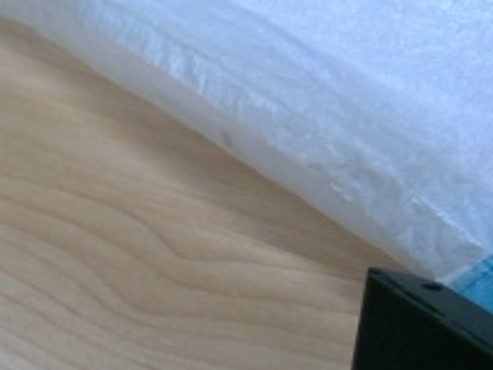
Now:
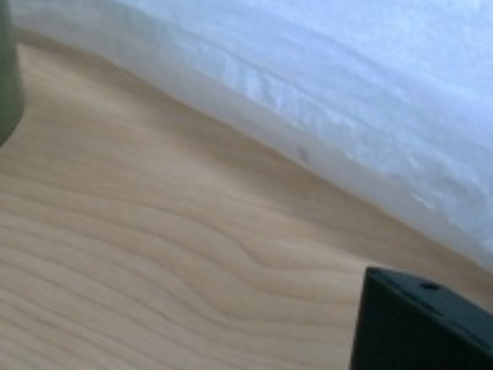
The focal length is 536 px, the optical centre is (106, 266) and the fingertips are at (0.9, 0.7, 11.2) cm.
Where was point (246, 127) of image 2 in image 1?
[170, 107]
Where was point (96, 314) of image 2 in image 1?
[0, 307]
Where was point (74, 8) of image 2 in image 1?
out of view
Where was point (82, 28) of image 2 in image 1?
out of view
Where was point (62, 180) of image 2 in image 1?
out of view
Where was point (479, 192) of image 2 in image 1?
[395, 184]
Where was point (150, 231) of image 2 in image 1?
[65, 217]
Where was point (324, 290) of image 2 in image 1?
[241, 283]
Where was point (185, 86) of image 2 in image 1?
[111, 62]
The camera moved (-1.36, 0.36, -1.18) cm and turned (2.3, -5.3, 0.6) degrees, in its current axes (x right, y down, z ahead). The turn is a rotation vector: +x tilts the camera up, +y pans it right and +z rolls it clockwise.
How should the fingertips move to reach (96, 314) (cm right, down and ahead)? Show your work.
Match in image 1: (0, 307)
Lens distortion: small
With the camera's turn undone = (0, 307) rotated by (-2.3, 5.3, -0.6) degrees = (51, 329)
Parallax in x = 51 - 96 = -45 px
Pixels from centre = 51 - 106 = -55 px
Depth = (focal length × move right - pixels from centre × move ahead) / parallax = (536 × (-1.36) - (-55) × (-1.18)) / (-45) = (-728.96 - 64.9) / (-45) = -793.86 / (-45) = 17.6 cm
Right of the camera = (x - centre x) × depth / focal length = (96 - 106) × 17.6 / 536 = -0.3 cm
Down from the camera = (y - centre y) × depth / focal length = (314 - 266) × 17.6 / 536 = 1.6 cm
From the fingertips = (right, down, depth) - fingertips = (-0.3, 1.6, 17.6) - (0.9, 0.7, 11.2) = (-1.2, 0.9, 6.4) cm
Would the fingertips close on that exact spot? no
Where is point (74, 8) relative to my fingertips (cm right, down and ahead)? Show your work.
Match in image 1: out of view, so can't triangulate
Depth by eye ≈ 31.4 cm
Right of the camera = (x - centre x) × depth / focal length = (74 - 106) × 31.4 / 536 = -1.9 cm
Down from the camera = (y - centre y) × depth / focal length = (8 - 266) × 31.4 / 536 = -15.1 cm
From the fingertips = (right, down, depth) - fingertips = (-1.9, -15.1, 31.4) - (0.9, 0.7, 11.2) = (-2.8, -15.8, 20.2) cm
Would the fingertips close on that exact spot? no
